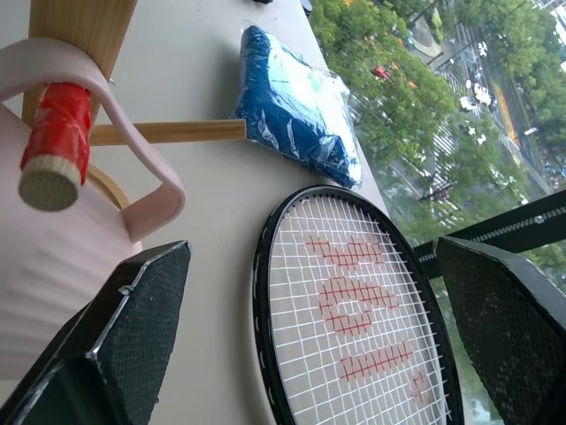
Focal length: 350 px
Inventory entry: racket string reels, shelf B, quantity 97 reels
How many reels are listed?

The entry lists 97 reels.

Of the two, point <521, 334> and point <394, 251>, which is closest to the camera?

point <521, 334>

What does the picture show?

A racket, a blue plastic-wrapped packet and a pink object with wooden pegs sit on a pale surface beside a window overlooking trees and a street.

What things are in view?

Racket, blue packet, pink container, wooden pegs, gripper fingers, trees, street

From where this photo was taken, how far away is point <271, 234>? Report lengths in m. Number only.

0.261

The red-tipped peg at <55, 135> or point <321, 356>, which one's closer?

red-tipped peg at <55, 135>

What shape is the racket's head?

Oval

